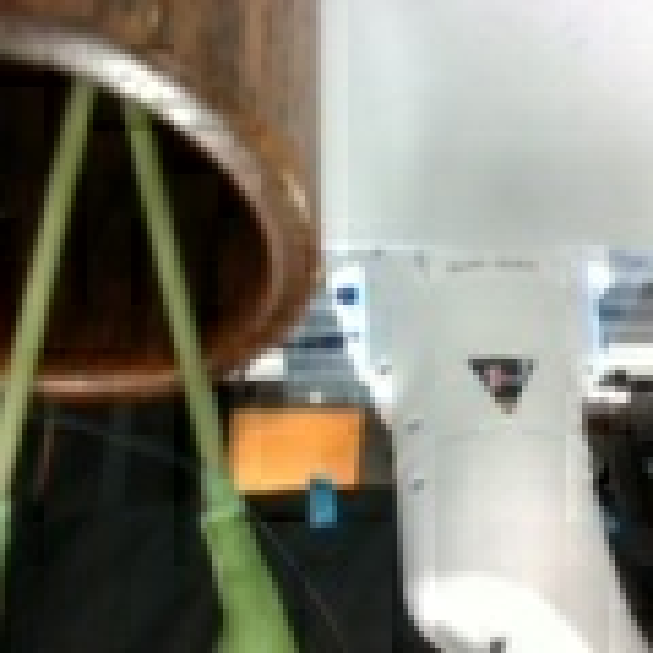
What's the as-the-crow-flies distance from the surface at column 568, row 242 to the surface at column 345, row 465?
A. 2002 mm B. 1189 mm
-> A.
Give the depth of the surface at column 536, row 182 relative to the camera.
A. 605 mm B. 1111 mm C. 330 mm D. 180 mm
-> C.
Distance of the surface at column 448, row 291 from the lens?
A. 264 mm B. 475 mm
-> B.
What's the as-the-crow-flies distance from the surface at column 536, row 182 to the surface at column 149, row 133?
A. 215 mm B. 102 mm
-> A.
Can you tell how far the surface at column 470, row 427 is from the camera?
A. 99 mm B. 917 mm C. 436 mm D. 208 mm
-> C.
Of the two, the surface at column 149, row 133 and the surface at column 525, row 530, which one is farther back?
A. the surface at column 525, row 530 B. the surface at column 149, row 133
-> A.
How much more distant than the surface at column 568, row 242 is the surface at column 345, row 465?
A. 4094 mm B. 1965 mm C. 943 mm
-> B.
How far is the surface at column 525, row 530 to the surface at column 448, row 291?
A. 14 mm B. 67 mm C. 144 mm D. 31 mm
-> C.
